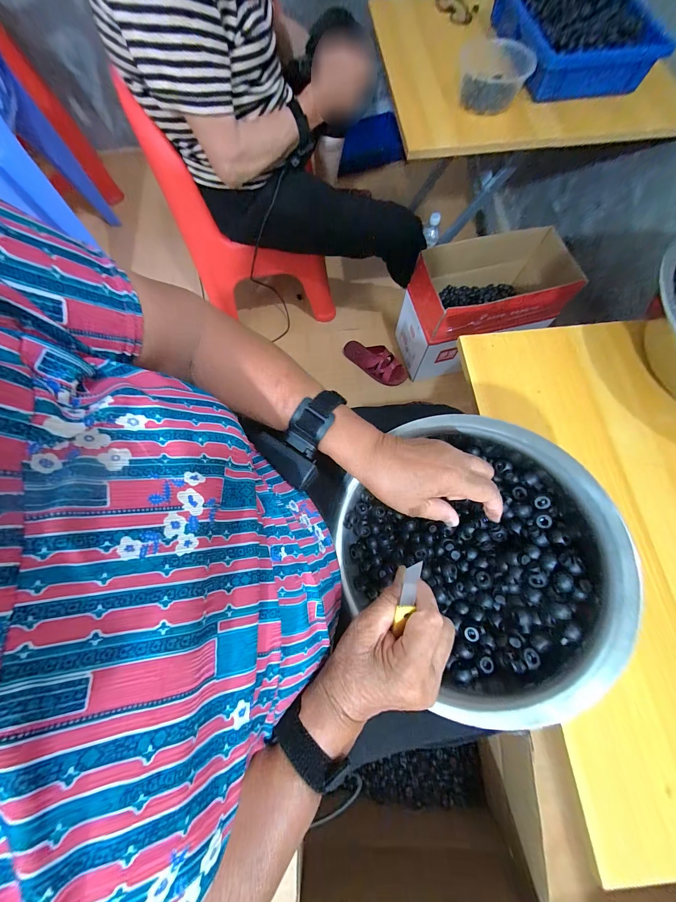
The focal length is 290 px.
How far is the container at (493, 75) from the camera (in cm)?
61.2
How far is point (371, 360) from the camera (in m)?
0.954
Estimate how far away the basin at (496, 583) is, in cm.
34.5
